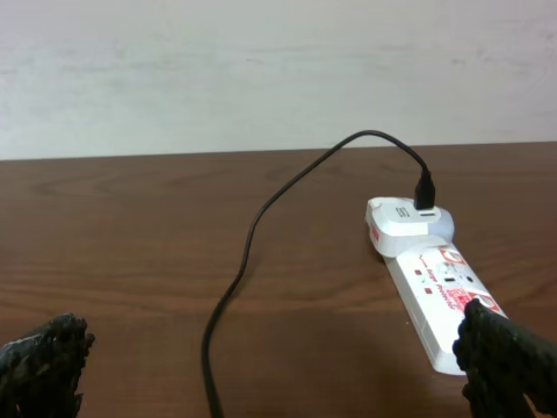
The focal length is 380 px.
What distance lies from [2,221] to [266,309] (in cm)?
36.0

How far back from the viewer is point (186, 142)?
60.2cm

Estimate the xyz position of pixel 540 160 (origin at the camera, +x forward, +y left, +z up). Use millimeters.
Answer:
(564, -382, 71)

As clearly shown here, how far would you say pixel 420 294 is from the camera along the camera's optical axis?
30.4 centimetres

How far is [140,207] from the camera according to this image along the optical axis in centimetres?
46.9

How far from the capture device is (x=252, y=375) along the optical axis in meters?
0.27

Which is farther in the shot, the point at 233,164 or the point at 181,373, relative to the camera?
the point at 233,164

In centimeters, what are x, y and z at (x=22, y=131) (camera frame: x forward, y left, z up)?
(57.9, 41.0, 12.4)

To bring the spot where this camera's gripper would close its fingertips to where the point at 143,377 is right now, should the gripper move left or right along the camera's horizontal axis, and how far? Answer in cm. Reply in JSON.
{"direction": "left", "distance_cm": 9.3}

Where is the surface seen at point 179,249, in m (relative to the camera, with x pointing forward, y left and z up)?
(0.397, 0.106, -0.043)

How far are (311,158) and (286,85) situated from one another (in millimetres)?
116

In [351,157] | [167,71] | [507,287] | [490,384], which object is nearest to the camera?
[490,384]

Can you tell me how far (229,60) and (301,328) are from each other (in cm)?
40.1

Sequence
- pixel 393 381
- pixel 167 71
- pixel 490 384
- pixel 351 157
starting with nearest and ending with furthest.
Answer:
pixel 490 384, pixel 393 381, pixel 167 71, pixel 351 157

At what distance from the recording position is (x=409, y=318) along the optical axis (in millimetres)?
311

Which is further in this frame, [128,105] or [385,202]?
[128,105]

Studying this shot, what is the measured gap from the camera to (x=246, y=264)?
374 mm

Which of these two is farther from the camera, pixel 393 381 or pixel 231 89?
pixel 231 89

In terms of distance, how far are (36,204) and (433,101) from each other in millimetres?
591

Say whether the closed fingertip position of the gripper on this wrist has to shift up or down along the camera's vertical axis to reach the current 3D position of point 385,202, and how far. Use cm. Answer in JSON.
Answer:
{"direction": "up", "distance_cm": 4.0}

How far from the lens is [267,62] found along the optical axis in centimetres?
54.6

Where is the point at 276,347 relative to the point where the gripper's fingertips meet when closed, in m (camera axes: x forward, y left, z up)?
(0.194, -0.003, -0.072)

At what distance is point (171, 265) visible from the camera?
0.37 meters

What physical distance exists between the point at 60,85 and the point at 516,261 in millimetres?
629

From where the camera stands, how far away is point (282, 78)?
0.56m

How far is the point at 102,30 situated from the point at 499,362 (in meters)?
0.59

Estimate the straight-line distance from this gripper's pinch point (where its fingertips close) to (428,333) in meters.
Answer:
0.22
